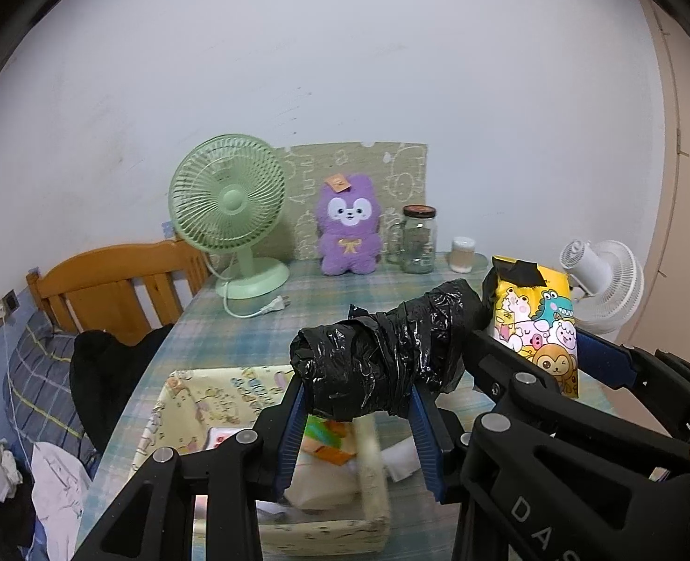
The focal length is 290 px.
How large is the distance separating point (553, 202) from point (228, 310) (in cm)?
89.2

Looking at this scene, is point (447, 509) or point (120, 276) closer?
point (447, 509)

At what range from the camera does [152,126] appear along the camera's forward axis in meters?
0.527

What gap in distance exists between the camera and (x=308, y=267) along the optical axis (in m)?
0.675

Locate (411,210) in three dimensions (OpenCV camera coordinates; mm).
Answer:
(136, -145, 569)

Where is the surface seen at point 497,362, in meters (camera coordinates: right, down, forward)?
(0.056, 0.029, 0.091)

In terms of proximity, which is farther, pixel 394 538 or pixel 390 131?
pixel 390 131

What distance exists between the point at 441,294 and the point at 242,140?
43.8cm

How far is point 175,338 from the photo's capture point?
451 mm

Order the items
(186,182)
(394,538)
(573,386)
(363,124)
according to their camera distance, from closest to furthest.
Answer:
(573,386) < (394,538) < (186,182) < (363,124)

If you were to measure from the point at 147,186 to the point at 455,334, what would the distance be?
79.3 cm

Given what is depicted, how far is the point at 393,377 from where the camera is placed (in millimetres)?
103

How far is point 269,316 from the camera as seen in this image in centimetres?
50.1

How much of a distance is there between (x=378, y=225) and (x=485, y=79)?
1.564 ft

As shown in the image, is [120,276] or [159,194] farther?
[120,276]

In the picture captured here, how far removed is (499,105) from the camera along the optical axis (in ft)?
1.791

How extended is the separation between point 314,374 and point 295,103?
634mm

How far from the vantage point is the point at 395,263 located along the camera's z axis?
0.670 meters

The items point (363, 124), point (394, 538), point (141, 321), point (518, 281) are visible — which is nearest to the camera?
point (518, 281)

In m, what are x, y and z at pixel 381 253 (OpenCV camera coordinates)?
(0.091, -0.067, 0.712)

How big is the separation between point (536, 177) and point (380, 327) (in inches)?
31.14

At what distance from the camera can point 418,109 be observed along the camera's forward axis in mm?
563

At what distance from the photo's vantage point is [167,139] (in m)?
0.551
